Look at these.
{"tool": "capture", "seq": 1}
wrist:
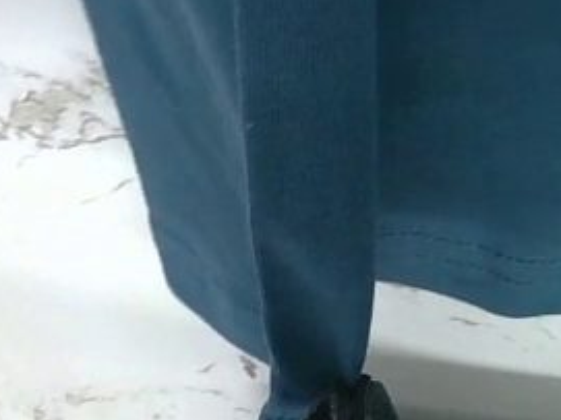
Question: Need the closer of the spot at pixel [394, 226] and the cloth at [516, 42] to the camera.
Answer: The cloth at [516, 42]

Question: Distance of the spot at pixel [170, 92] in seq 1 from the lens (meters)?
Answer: About 0.184 meters

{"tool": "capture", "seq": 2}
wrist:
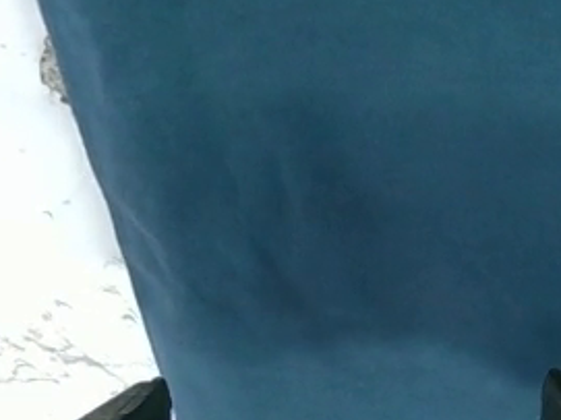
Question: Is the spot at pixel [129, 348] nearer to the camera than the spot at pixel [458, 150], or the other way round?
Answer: The spot at pixel [458, 150]

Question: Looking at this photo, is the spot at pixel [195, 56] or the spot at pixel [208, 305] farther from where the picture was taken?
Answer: The spot at pixel [208, 305]

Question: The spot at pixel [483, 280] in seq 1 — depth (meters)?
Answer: About 0.186 meters

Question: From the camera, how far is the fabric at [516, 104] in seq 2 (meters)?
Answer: About 0.128 meters

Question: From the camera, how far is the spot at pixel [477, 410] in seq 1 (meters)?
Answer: About 0.224 meters

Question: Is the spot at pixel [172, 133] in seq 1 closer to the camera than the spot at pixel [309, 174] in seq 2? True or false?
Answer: False

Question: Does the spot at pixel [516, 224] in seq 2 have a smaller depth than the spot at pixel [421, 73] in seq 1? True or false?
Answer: True

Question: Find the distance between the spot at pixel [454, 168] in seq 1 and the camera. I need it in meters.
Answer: About 0.172 meters

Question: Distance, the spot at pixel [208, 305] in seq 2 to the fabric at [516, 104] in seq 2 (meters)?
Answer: About 0.071 meters

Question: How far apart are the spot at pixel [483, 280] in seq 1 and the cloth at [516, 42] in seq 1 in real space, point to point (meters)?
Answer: About 0.059 meters

